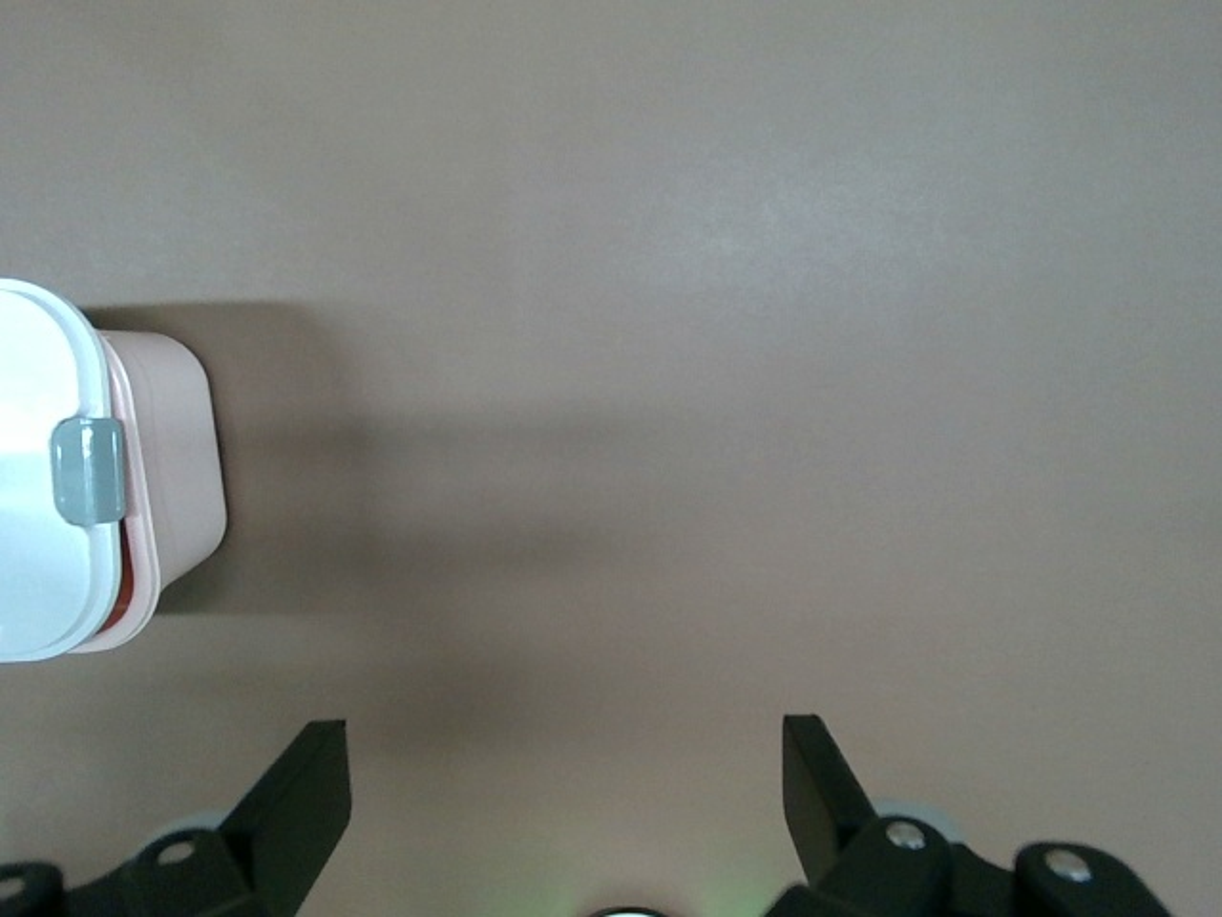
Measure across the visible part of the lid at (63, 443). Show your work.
Actual span ≈ 23.3 cm
Endpoints: (63, 300), (63, 652)
Span in pixels = 652 − 300 = 352 px
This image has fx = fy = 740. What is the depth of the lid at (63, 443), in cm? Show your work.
Distance = focal length × actual span / span in pixels = 740 × 23.3 / 352 = 49.0 cm
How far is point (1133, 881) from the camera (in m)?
0.093
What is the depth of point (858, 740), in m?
0.640
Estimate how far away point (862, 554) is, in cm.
60.8
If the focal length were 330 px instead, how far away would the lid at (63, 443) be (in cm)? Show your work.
Distance = focal length × actual span / span in pixels = 330 × 23.3 / 352 = 21.8 cm
